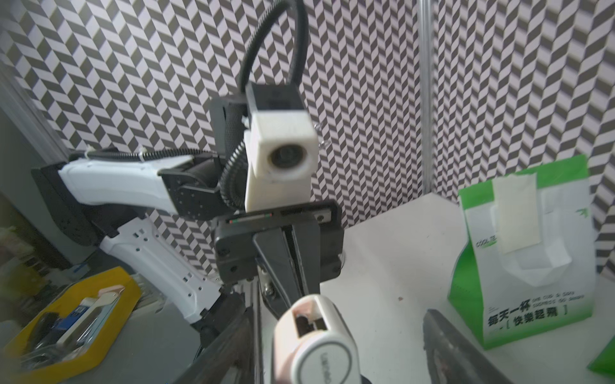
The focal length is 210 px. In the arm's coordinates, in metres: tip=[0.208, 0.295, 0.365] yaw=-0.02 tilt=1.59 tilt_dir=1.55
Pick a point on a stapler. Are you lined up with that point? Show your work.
Stapler: at (316, 342)
Going straight down, the gripper lands at: (326, 323)
Gap right in the picture ≈ -0.002 m
Gap up in the picture ≈ -0.017 m
Picture right, in the arm's axes = (cos(yaw), sin(yaw)) = (cos(-0.02), sin(-0.02)) = (1.000, -0.020)
Picture up, in the arm's axes = (-sin(yaw), cos(yaw)) = (0.020, 1.000)
Move = gap right × picture right + gap up × picture up = -0.002 × (1.000, -0.020) + (-0.017) × (0.020, 1.000) = (-0.002, -0.017) m
Goal = tip + move = (0.208, 0.295) + (-0.002, -0.017) = (0.206, 0.278) m
Distance to move = √((-0.002)² + (-0.017)²) = 0.017 m
Lined up (within 0.02 m)? 0.017 < 0.02, so yes
